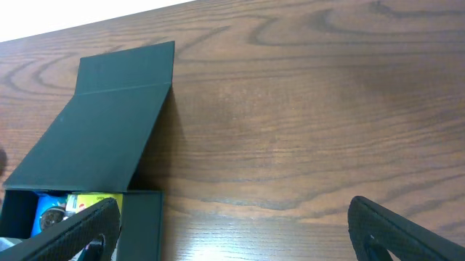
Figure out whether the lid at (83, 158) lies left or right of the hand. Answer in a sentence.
For alignment with the lid at (83, 158), the direction of travel is left.
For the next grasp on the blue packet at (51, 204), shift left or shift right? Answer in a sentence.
To grasp the blue packet at (51, 204), the jaws have to slide left.
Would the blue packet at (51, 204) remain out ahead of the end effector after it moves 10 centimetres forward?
Yes.
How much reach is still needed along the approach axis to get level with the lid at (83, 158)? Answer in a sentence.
For the fingertips to be even with the lid at (83, 158), the arm must advance 19.7 centimetres.
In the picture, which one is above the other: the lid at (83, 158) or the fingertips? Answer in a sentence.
The lid at (83, 158) appears above the fingertips in the picture.
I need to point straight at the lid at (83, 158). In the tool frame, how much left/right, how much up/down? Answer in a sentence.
It's 19.9 centimetres to the left and 9.5 centimetres down in the gripper's frame.
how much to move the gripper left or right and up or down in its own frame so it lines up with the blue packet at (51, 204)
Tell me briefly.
Go 26.0 centimetres to the left and 16.8 centimetres down.
